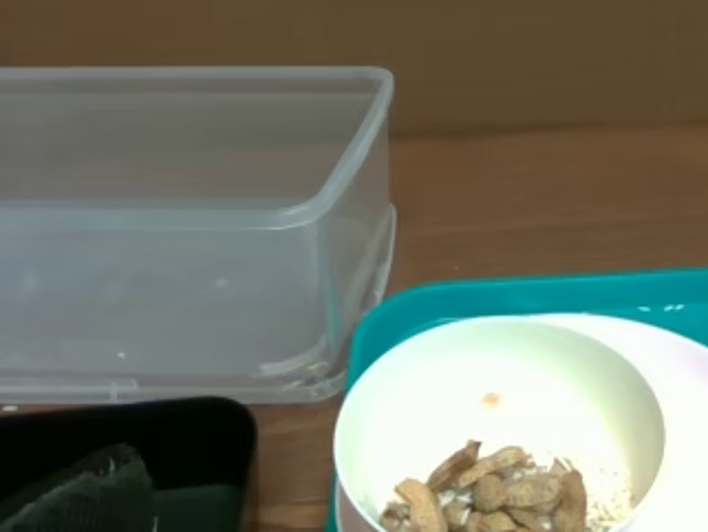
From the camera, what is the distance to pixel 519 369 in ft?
1.002

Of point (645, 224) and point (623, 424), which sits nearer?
point (623, 424)

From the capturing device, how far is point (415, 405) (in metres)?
0.312

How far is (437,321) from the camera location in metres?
0.395

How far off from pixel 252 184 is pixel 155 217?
0.180 m

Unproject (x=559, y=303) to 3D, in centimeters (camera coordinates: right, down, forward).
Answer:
(11.4, 2.1, 38.7)

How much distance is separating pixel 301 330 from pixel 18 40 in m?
0.404

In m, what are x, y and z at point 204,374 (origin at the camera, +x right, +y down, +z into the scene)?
(-0.070, 0.052, 0.370)

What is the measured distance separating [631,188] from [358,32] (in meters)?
0.247

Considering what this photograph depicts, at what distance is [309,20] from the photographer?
56.9cm

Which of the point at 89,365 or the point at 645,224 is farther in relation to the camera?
the point at 645,224

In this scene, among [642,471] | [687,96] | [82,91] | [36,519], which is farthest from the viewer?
[687,96]

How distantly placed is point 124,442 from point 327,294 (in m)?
0.101

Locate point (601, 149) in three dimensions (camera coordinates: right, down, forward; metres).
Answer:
(0.198, -0.094, 0.551)

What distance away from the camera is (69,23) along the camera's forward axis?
59.0 centimetres

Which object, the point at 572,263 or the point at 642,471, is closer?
the point at 642,471

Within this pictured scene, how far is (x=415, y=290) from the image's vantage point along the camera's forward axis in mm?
394

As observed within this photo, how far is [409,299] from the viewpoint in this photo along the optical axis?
391 millimetres

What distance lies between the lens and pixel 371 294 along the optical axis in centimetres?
41.1

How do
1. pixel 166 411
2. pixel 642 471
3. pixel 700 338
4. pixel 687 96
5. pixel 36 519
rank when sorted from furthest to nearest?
pixel 687 96 > pixel 700 338 > pixel 166 411 > pixel 642 471 > pixel 36 519

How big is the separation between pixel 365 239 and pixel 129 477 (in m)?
0.295

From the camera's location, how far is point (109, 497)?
0.094 meters

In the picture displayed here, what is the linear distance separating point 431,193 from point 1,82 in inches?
10.95
